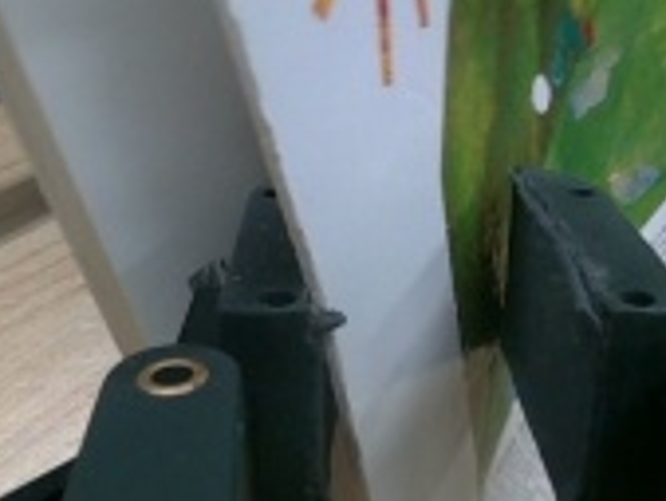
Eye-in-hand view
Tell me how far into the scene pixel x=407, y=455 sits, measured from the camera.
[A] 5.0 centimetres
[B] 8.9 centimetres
[B] 8.9 centimetres
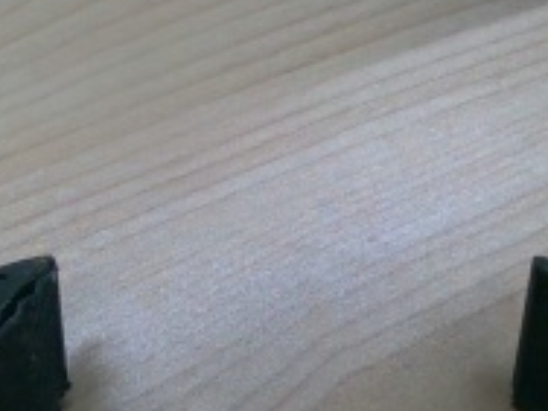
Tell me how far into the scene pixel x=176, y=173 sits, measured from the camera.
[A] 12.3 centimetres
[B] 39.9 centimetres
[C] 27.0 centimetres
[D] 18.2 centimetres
[A] 12.3 centimetres
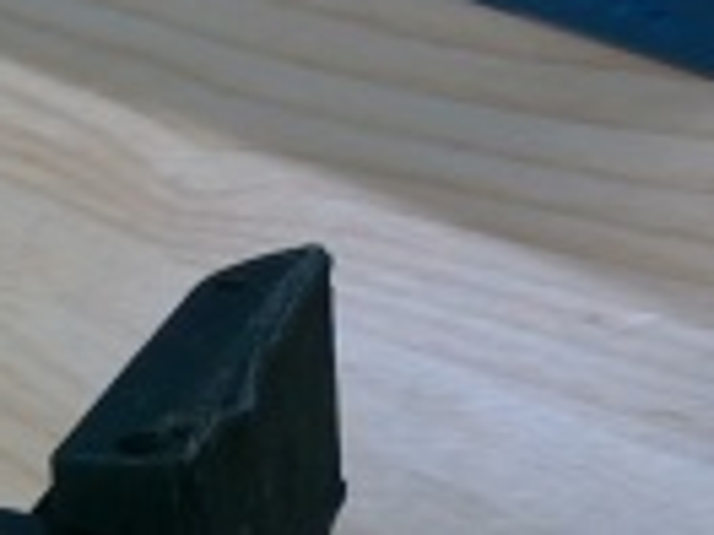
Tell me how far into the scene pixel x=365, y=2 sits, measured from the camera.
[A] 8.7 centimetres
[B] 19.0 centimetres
[B] 19.0 centimetres
